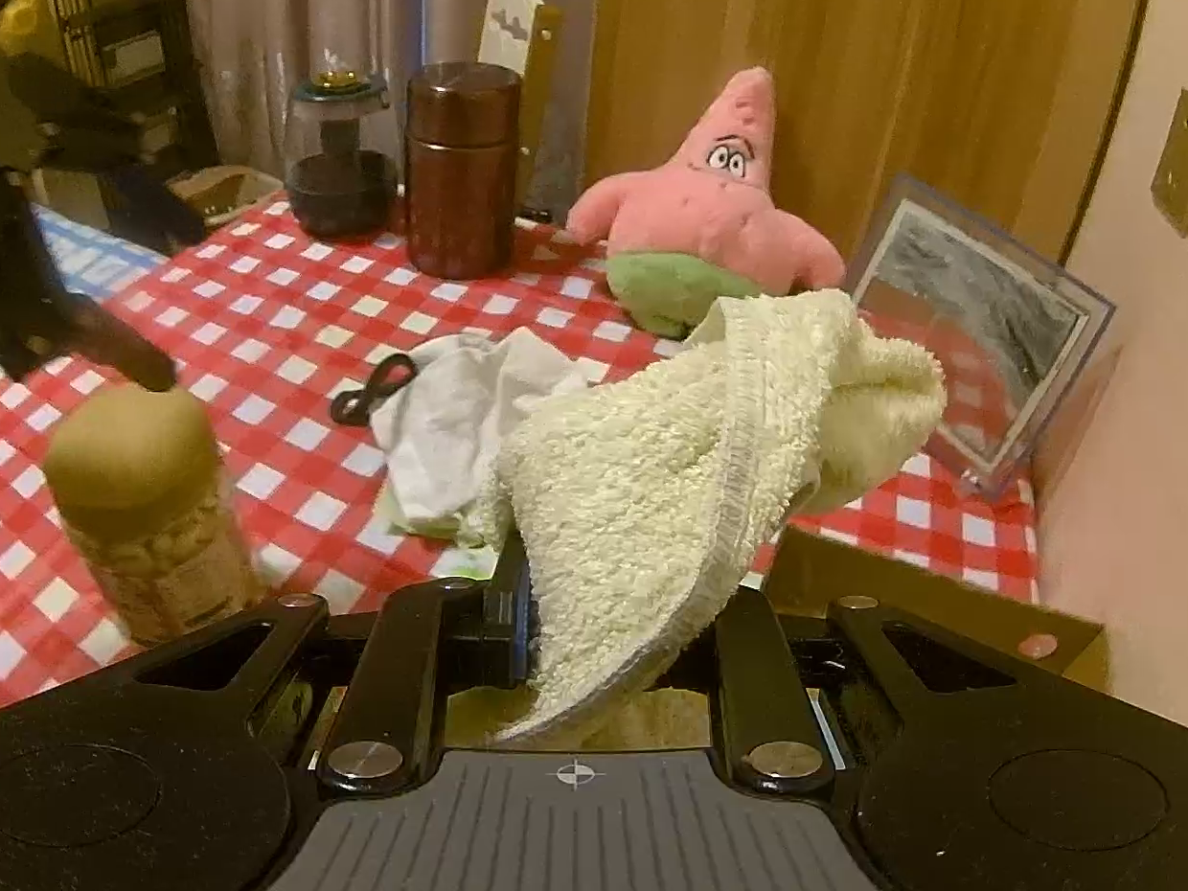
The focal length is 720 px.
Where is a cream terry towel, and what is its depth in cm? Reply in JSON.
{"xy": [642, 490], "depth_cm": 10.1}
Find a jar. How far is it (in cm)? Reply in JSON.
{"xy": [131, 464], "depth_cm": 28.7}
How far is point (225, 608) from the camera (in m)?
0.340
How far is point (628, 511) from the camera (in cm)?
10.0
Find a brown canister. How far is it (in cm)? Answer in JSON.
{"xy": [461, 109], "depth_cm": 59.6}
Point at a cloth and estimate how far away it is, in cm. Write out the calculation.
Pixel: (440, 434)
Edges: (378, 508), (530, 331)
Apparent span = sqrt((530 - 378)^2 + (508 - 331)^2) = 233 px
True span ≈ 15.2 cm
Distance = focal length * true span / apparent span = 720 * 15.2 / 233 = 47.0 cm
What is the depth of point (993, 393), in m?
0.473
